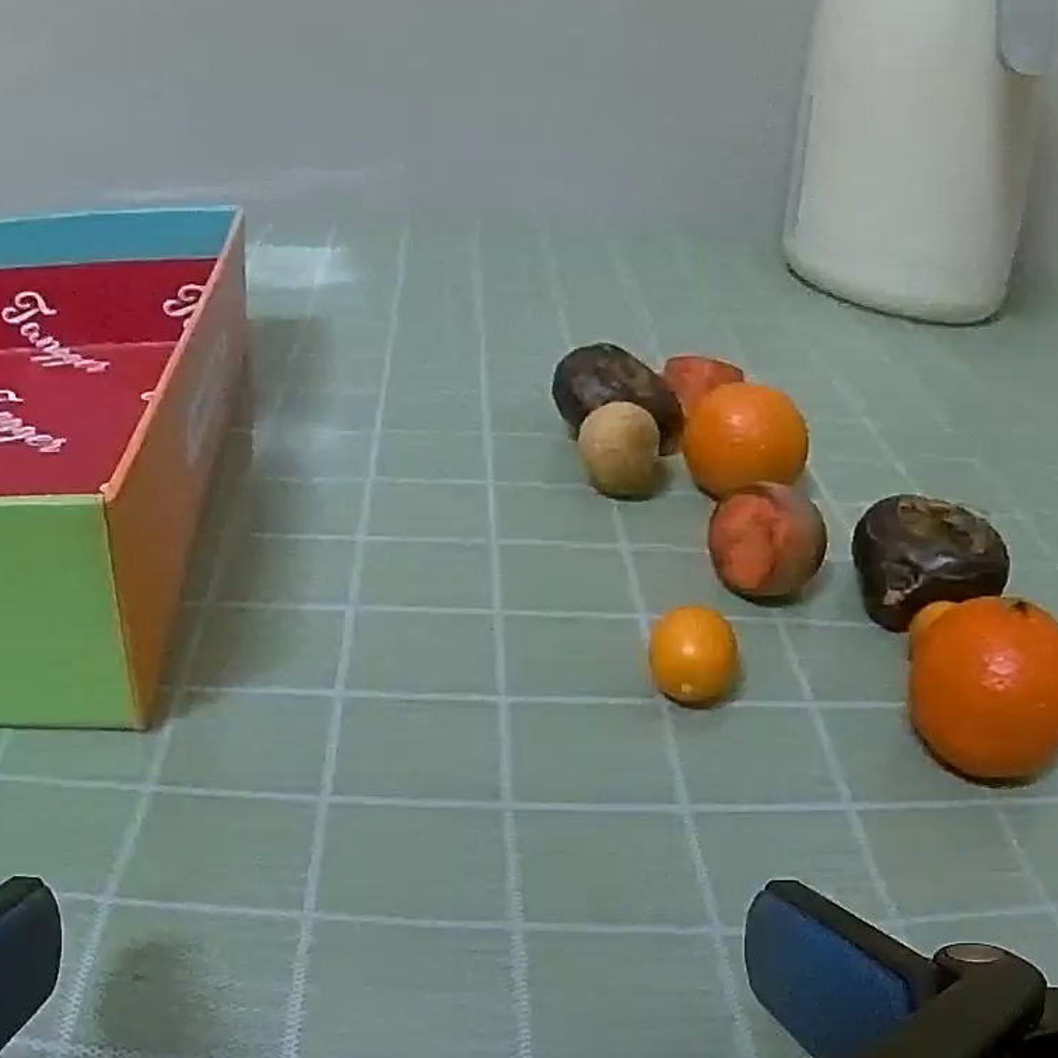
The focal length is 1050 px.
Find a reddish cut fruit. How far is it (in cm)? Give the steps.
Pixel: (769, 532)
Endpoints: (749, 485), (787, 598)
Span in pixels = sqrt((787 - 749)**2 + (598 - 485)**2) = 119 px
Real span ~ 3.1 cm
Distance from the camera = focal length * real span / span in pixels = 1050 * 3.1 / 119 = 27.4 cm
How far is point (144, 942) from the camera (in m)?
0.18
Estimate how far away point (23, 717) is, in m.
0.22
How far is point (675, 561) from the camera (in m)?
0.28
